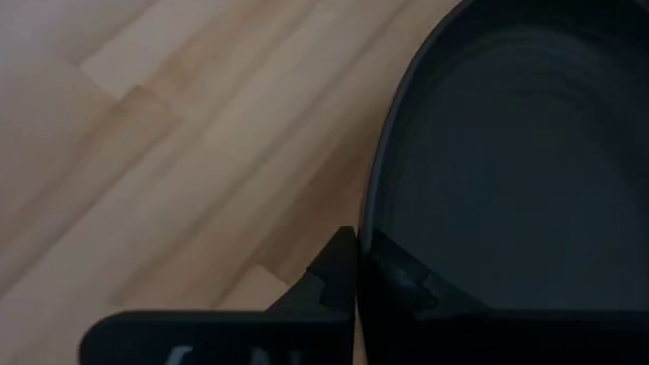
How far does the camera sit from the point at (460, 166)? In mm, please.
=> 132 mm
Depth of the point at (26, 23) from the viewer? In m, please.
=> 0.142 m
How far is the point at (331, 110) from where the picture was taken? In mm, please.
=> 179 mm
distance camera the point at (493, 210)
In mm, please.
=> 135 mm
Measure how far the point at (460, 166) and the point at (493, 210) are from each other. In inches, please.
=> 0.9 in
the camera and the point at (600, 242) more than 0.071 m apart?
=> Yes
